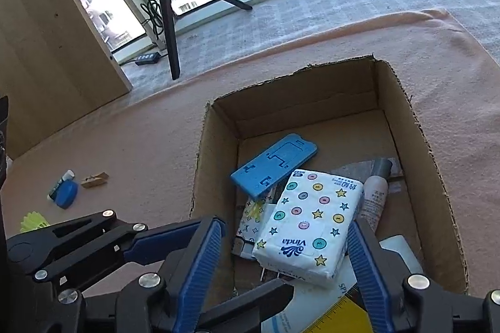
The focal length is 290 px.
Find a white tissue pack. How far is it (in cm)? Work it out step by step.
Location: (311, 225)
Edges: (289, 274), (327, 172)
Apparent span = √((327 − 289)² + (274 − 172)²) = 109 px
Actual span ≈ 7.4 cm
Depth = focal length × actual span / apparent span = 290 × 7.4 / 109 = 19.7 cm
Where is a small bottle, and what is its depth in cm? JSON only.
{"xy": [373, 195], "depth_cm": 21.3}
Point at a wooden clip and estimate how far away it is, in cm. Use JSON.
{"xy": [94, 180], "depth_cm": 35.9}
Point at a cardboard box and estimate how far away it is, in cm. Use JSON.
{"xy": [436, 180], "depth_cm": 16.4}
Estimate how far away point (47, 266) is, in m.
0.095
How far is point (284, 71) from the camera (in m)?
0.359
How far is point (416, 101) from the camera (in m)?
0.273
